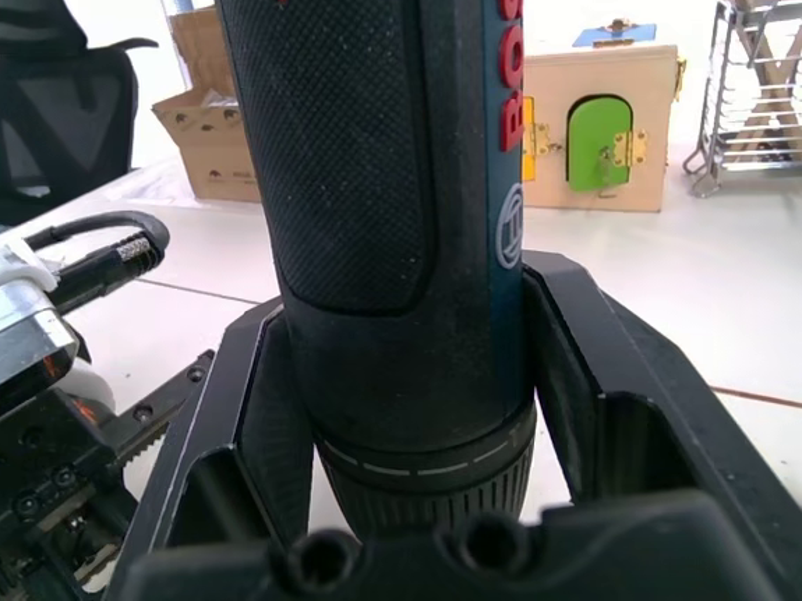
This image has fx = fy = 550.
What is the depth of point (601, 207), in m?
0.442
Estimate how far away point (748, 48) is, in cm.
39.4
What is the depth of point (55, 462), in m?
0.125
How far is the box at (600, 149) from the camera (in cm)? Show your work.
True size ≈ 12.2 cm
Edge pixels: (599, 208), (604, 48)
Size in pixels = √((604 − 599)² + (208 − 48)²) = 160 px
Distance = focal length × true size ÷ size in pixels = 550 × 12.2 ÷ 160 = 41.9 cm
